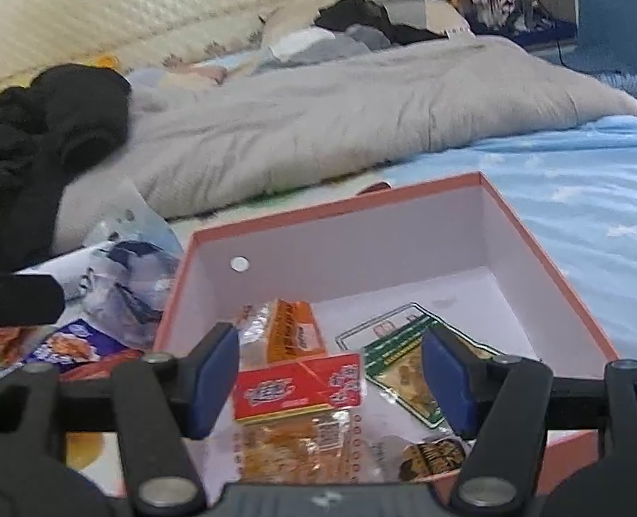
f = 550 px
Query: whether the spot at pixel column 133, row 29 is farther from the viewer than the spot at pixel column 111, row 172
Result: Yes.
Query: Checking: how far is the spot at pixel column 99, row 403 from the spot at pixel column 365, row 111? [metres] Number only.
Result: 0.829
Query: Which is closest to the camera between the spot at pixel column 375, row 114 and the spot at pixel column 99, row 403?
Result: spot at pixel column 99, row 403
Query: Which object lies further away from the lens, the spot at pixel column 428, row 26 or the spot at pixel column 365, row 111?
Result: spot at pixel column 428, row 26
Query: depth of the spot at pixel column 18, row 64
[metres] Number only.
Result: 1.781
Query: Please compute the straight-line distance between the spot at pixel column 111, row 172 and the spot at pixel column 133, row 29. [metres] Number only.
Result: 1.253
